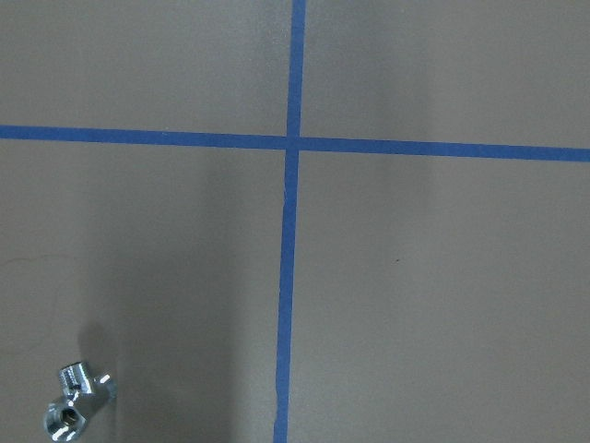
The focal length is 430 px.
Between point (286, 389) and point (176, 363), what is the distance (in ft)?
0.27

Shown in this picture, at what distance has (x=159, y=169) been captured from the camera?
1.036 feet

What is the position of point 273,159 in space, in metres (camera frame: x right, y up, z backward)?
(-0.016, 0.045, -0.317)

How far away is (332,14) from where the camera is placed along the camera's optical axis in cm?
31.9

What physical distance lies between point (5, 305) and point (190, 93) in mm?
207

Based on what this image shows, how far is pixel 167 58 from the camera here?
31.7 cm

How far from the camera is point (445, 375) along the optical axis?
31.7 centimetres

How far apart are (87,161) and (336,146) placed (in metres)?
0.18

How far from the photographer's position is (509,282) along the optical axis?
0.32 metres

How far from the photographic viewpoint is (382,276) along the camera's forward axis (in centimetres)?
31.7

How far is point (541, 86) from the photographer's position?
321 mm

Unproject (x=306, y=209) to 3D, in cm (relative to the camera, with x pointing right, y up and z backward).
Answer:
(0.8, 0.8, -31.7)

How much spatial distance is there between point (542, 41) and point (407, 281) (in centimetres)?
20.8

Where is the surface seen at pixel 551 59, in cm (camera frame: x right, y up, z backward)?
(19.4, 12.1, -32.1)

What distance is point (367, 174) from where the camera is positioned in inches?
12.52

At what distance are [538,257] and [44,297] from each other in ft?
1.21

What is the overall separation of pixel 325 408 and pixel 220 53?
27.5 centimetres

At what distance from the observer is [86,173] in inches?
12.39
